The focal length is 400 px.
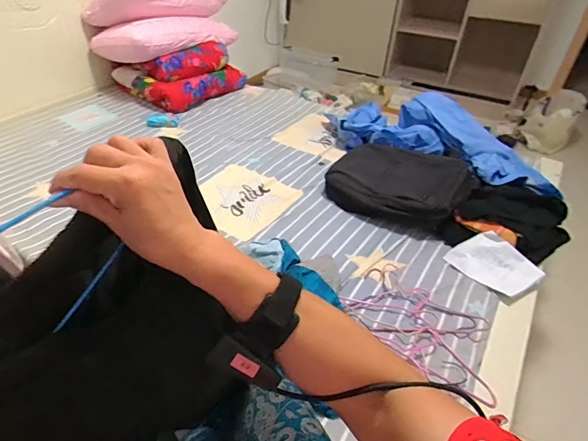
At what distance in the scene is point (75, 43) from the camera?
6.082 feet

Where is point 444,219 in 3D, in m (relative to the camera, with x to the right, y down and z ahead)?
(0.436, -0.003, 1.236)

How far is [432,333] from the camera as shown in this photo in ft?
3.248

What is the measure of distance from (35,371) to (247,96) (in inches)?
67.76

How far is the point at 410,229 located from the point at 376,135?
0.435 m

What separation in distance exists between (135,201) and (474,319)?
947mm

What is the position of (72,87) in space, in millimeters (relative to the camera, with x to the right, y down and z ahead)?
(-1100, -660, 1912)

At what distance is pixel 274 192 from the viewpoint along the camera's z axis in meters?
1.447

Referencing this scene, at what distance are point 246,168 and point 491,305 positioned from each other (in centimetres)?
94.5

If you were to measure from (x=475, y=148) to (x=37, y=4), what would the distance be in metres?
1.867

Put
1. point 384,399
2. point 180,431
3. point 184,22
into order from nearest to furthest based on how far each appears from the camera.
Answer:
point 384,399 → point 180,431 → point 184,22

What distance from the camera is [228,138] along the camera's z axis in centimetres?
171.7

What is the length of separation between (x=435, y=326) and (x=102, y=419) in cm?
75.9

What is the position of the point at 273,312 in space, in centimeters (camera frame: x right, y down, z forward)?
(-1.8, 7.6, 33.3)

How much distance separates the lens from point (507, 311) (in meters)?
1.084

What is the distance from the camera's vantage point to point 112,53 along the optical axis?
183.4 centimetres

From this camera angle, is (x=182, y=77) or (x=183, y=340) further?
(x=182, y=77)

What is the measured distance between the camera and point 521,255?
3.735 ft

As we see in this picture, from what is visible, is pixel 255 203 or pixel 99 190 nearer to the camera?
pixel 99 190

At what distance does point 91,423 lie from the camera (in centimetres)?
71.0

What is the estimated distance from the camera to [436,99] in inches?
62.37

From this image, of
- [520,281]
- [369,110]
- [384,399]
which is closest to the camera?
[384,399]

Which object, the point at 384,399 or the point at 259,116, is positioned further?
the point at 259,116
